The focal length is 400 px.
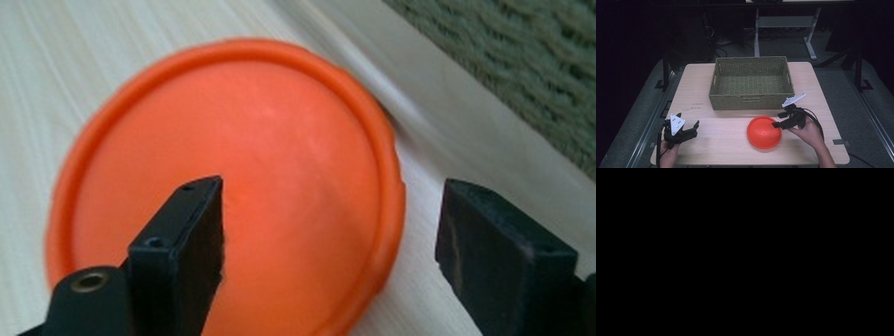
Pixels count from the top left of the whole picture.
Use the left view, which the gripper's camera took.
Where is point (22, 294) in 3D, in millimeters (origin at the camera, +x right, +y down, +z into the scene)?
(-130, 60, 183)

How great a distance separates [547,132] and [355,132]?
75 mm

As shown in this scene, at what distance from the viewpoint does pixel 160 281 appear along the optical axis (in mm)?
67

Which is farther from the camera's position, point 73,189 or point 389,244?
point 73,189

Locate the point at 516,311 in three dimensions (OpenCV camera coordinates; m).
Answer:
(0.039, 0.026, 0.070)

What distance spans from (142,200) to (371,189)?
4.05 inches

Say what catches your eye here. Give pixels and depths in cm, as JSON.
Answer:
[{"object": "orange disc", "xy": [271, 165], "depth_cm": 17.1}]

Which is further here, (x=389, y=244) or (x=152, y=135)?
(x=152, y=135)

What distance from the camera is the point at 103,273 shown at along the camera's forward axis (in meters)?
0.067

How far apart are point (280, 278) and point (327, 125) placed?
0.065 meters

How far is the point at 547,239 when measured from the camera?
0.070 meters

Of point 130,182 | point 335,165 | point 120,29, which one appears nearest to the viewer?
point 335,165

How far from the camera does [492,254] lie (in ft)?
0.258

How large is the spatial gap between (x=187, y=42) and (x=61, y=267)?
0.132m

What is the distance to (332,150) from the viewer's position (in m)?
0.163

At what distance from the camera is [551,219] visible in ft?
0.486

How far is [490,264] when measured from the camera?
0.079 m

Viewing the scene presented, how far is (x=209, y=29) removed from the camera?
0.730ft
